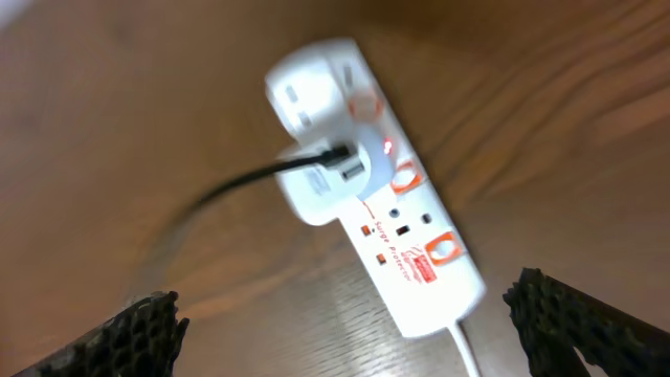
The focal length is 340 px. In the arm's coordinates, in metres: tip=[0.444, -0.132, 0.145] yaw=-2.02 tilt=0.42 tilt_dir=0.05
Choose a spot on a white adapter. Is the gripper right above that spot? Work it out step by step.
White adapter: pixel (329, 103)
Where the gripper would land: (375, 226)
Gap right in the picture ≈ -0.030 m
Gap up in the picture ≈ 0.081 m
Picture right, in the arm's axes = (cos(yaw), sin(yaw)) = (cos(-2.02), sin(-2.02)) = (-0.434, -0.901)
Picture up, in the arm's axes = (-sin(yaw), cos(yaw)) = (0.901, -0.434)
Move = gap right × picture right + gap up × picture up = -0.030 × (-0.434, -0.901) + 0.081 × (0.901, -0.434) = (0.086, -0.008) m
New position = tip + move = (0.444, -0.132) + (0.086, -0.008) = (0.530, -0.140) m
Distance to move = √(0.086² + (-0.008)²) = 0.086 m
Lined up (within 0.02 m)? 0.086 ≥ 0.02, so no
